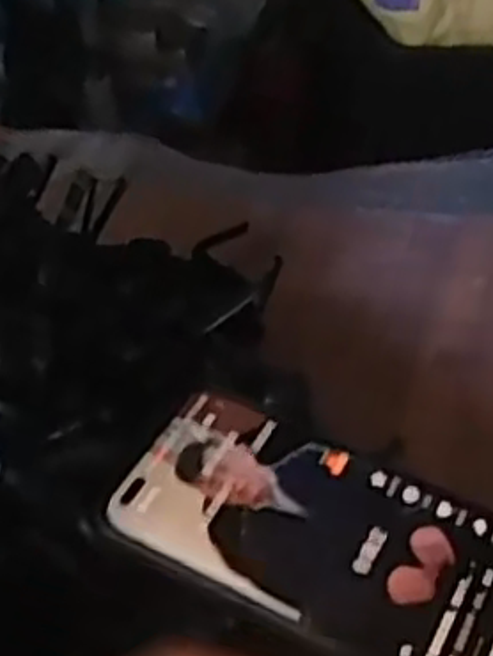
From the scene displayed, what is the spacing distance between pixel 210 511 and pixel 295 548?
0.034 metres

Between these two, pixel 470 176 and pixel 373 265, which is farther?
pixel 470 176

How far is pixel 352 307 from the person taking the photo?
1.742 feet

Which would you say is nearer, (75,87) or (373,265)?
(373,265)

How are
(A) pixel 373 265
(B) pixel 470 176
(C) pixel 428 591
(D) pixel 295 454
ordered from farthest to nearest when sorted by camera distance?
(B) pixel 470 176
(A) pixel 373 265
(D) pixel 295 454
(C) pixel 428 591

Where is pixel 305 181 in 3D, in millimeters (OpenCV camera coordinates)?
(37, -90, 660)

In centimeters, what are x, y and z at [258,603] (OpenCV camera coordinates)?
(0.4, 9.4, 36.7)

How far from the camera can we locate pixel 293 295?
533mm

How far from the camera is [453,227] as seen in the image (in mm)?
585

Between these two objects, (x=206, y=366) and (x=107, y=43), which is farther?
(x=107, y=43)

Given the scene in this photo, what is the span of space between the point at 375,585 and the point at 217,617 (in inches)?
2.20

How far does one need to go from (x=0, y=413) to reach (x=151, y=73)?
847mm

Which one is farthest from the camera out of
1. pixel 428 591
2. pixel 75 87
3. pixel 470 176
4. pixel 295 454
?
pixel 75 87

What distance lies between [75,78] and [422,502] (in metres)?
0.782

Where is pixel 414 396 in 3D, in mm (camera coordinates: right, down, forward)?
(74, 30, 472)

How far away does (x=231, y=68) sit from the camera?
1.335 m

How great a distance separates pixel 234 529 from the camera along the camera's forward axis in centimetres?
38.6

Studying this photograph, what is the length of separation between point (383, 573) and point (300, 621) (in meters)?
0.036

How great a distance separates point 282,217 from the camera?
23.59 inches

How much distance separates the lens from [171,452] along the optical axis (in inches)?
16.04

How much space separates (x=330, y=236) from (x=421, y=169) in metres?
0.101

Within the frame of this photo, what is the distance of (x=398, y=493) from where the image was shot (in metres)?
0.401

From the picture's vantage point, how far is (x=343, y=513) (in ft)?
1.293
